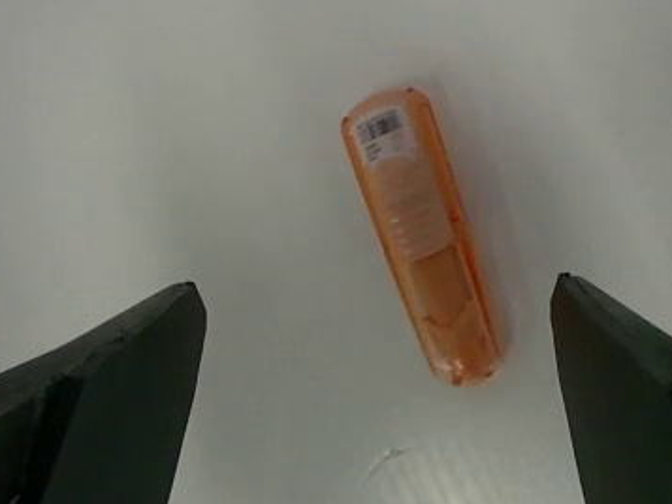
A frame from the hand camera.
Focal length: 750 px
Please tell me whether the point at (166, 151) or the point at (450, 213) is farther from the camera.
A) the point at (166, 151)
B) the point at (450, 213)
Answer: A
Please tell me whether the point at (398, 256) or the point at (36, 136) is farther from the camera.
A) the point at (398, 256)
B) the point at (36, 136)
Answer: B
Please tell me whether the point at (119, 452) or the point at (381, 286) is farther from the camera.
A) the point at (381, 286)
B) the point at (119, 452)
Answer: A
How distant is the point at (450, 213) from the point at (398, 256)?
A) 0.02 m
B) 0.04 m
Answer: A
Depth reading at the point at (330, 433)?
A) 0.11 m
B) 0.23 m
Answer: B
